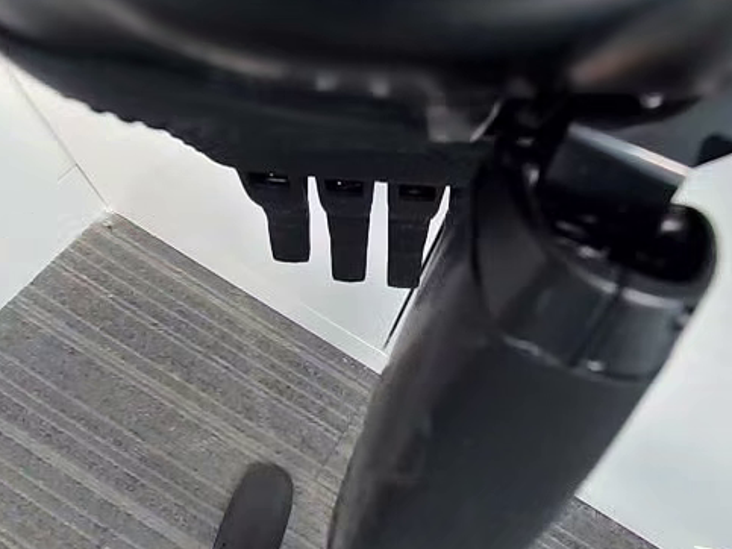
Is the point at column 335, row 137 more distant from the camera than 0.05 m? Yes
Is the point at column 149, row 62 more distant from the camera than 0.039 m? Yes
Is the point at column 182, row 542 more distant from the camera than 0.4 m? Yes
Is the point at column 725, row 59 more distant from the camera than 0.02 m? Yes
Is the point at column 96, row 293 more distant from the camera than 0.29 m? Yes
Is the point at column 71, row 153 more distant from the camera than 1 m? No
